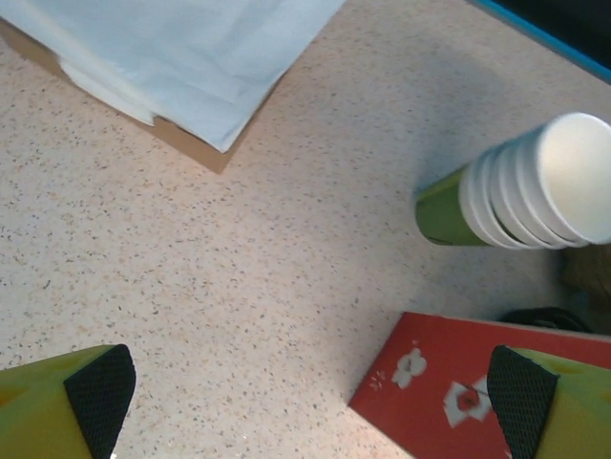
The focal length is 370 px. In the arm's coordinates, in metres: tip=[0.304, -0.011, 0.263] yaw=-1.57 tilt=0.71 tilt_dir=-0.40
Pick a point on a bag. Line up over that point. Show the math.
Bag: at (449, 392)
Where the gripper would land: (220, 313)
Offset right in the picture ≈ 0.150 m
Offset up in the picture ≈ -0.050 m
Picture right, in the arm's axes = (cos(yaw), sin(yaw)) = (cos(-1.57), sin(-1.57)) = (0.001, -1.000)
Picture up, in the arm's axes = (-sin(yaw), cos(yaw)) = (1.000, 0.001)
Move = offset right * picture right + offset up * picture up = 0.150 * (0.001, -1.000) + (-0.050) * (1.000, 0.001) = (-0.050, -0.150) m
New position = tip + move = (0.304, -0.011) + (-0.050, -0.150) = (0.254, -0.161) m
Length of the move = sqrt((-0.050)^2 + (-0.150)^2) = 0.158 m
Lined up already (within 0.02 m)? 0.158 >= 0.02, so no
